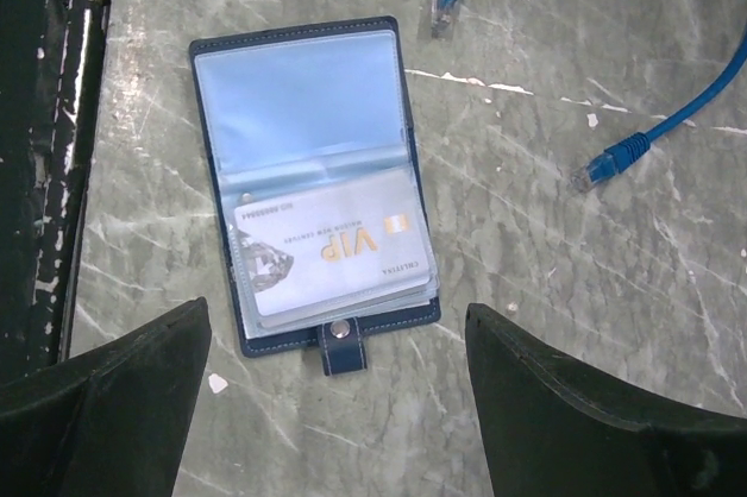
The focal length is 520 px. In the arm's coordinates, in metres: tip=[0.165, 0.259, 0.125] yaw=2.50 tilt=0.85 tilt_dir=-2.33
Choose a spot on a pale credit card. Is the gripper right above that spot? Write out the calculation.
Pale credit card: at (336, 250)
Spot straight below the gripper: (316, 284)
Error right in the image ≈ 0.010 m
Error up in the image ≈ 0.016 m
Image right, in the arm's axes = (cos(yaw), sin(yaw)) = (cos(2.50), sin(2.50)) = (-0.801, 0.598)
Image up, in the arm's axes = (-sin(yaw), cos(yaw)) = (-0.598, -0.801)
Move = error right × image right + error up × image up = 0.010 × (-0.801, 0.598) + 0.016 × (-0.598, -0.801) = (-0.018, -0.007) m
Goal = tip + move = (0.165, 0.259) + (-0.018, -0.007) = (0.147, 0.252) m
Length of the move = √((-0.018)² + (-0.007)²) = 0.019 m
Lined up (within 0.02 m)? 0.019 < 0.02, so yes
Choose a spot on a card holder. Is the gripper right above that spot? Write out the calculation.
Card holder: at (308, 133)
Spot straight below the gripper: (316, 284)
Error right in the image ≈ -0.003 m
Error up in the image ≈ 0.073 m
Image right, in the arm's axes = (cos(yaw), sin(yaw)) = (cos(2.50), sin(2.50)) = (-0.801, 0.598)
Image up, in the arm's axes = (-sin(yaw), cos(yaw)) = (-0.598, -0.801)
Move = error right × image right + error up × image up = -0.003 × (-0.801, 0.598) + 0.073 × (-0.598, -0.801) = (-0.041, -0.060) m
Goal = tip + move = (0.165, 0.259) + (-0.041, -0.060) = (0.124, 0.199) m
Length of the move = √((-0.041)² + (-0.060)²) = 0.073 m
Lined up (within 0.02 m)? 0.073 ≥ 0.02, so no
